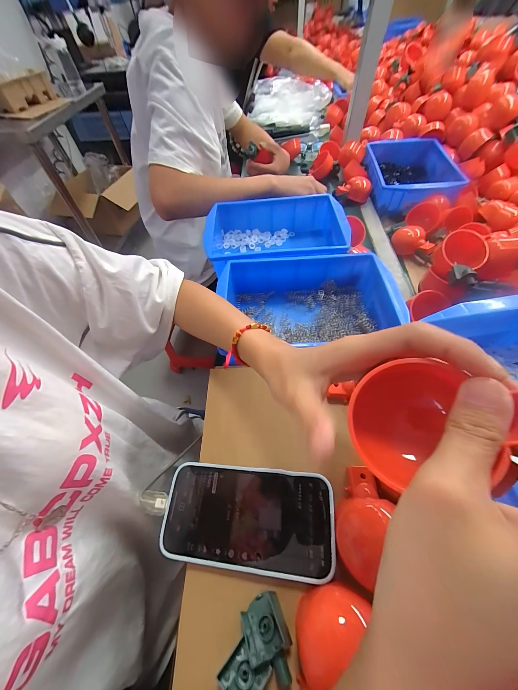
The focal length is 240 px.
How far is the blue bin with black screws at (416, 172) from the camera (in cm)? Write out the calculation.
Edges: (369, 180), (469, 180)
Real size across the view ≈ 25.7 cm
Size in the image = 469 − 369 = 100 px
Depth = focal length × real size ÷ size in the image = 240 × 25.7 ÷ 100 = 61.7 cm
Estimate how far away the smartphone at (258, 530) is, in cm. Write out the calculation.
Edges: (165, 507), (334, 532)
Real size across the view ≈ 15.1 cm
Size in the image = √((334 − 165)² + (532 − 507)²) = 171 px
Depth = focal length × real size ÷ size in the image = 240 × 15.1 ÷ 171 = 21.2 cm
